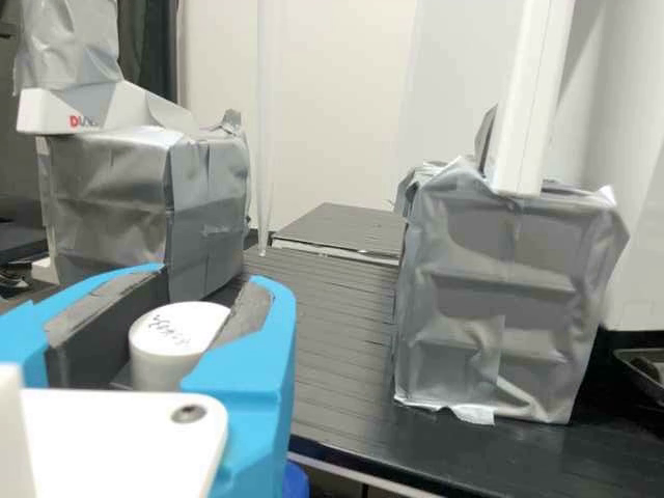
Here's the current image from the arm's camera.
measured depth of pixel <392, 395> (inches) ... 9.3
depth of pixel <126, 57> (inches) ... 49.2
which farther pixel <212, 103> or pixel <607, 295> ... pixel <212, 103>
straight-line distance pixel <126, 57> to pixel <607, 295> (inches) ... 53.4
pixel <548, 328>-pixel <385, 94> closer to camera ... pixel <548, 328>
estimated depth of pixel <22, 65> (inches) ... 10.3
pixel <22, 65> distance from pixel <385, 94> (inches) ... 37.0
